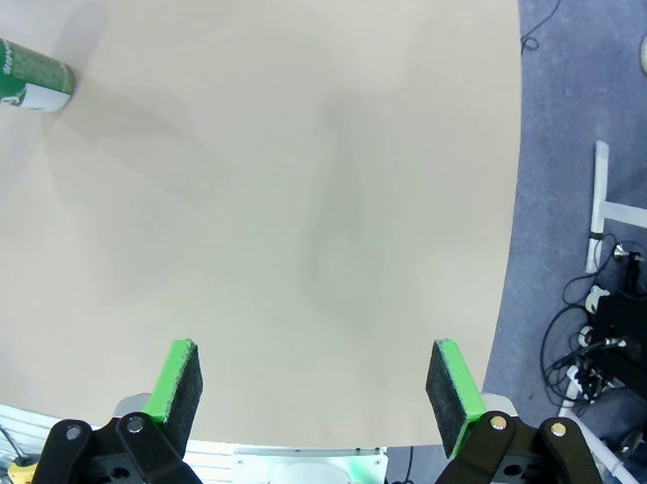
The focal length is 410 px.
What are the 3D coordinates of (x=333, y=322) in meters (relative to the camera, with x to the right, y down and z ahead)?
(0.009, 0.079, 0.396)

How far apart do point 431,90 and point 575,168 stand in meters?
1.285

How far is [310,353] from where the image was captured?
40.1cm

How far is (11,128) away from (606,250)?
71.55 inches

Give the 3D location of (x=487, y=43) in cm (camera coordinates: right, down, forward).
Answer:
(16.4, -20.0, 35.6)

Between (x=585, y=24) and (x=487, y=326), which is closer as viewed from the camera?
(x=487, y=326)

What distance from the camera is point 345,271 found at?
387mm

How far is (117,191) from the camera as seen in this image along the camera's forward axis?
0.359 metres

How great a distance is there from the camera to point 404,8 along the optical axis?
1.136 feet

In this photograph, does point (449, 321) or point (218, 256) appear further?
point (449, 321)

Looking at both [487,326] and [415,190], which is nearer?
[415,190]

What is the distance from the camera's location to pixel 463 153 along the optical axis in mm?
375

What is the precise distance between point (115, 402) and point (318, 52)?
1.393ft

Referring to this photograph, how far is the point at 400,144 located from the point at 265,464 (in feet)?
1.638

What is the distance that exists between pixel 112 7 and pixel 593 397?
197.3 cm

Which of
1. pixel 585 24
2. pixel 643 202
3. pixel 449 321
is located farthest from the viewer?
pixel 643 202

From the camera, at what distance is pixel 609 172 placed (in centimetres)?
133.5

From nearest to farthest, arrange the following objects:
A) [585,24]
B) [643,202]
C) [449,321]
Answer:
[449,321] < [585,24] < [643,202]

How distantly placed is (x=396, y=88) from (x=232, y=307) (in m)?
0.260

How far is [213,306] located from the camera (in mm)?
385

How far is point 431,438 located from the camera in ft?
1.420

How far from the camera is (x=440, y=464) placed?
1.487 meters

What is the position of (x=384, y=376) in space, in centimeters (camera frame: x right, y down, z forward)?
(6.5, 14.1, 41.1)
